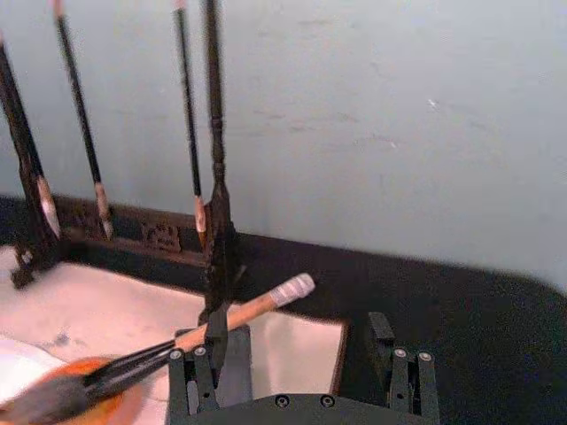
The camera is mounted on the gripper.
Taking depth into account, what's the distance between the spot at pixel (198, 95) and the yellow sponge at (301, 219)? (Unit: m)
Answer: This image doesn't seem to have a yellow sponge in it.
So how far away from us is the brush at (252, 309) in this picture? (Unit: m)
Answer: The range from the camera to the brush at (252, 309) is 0.270 metres.
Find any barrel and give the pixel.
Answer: I don't see the barrel anywhere in the frame.
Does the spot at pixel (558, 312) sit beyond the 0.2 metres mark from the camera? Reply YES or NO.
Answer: YES.
